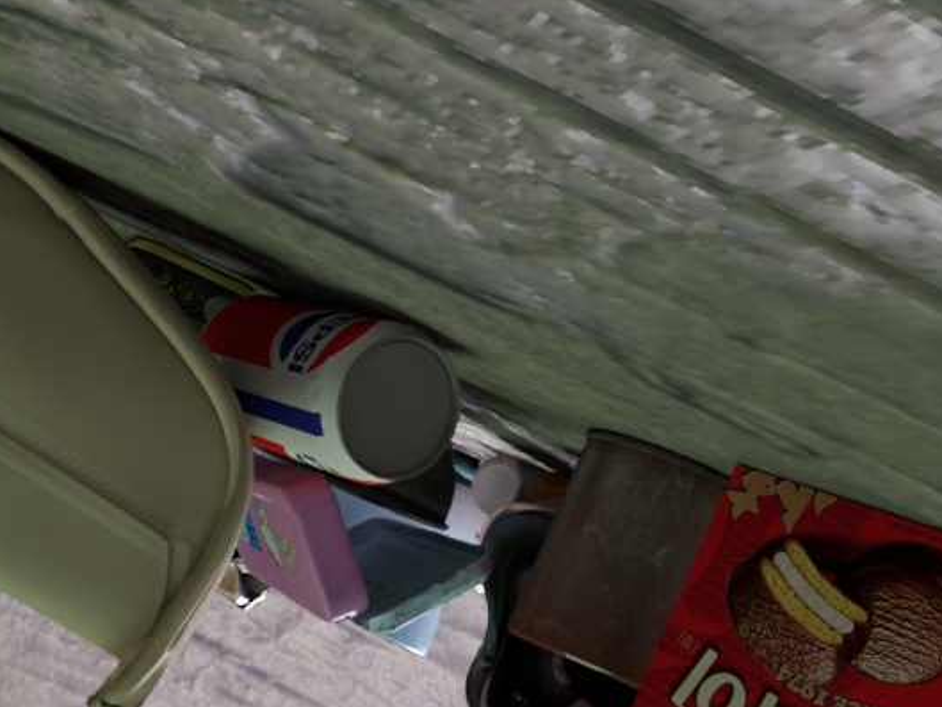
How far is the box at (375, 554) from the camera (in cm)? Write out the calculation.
Edges: (252, 481), (481, 584)
Actual size ≈ 13.5 cm
Apparent size = √((481 − 252)² + (584 − 481)²) = 251 px
Focal length ≈ 1630 px
Depth = focal length × actual size ÷ apparent size = 1630 × 13.5 ÷ 251 = 87.7 cm
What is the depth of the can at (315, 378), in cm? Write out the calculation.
Edges: (202, 336), (460, 400)
Actual size ≈ 11.9 cm
Apparent size = √((460 − 202)² + (400 − 336)²) = 266 px
Depth = focal length × actual size ÷ apparent size = 1630 × 11.9 ÷ 266 = 72.9 cm
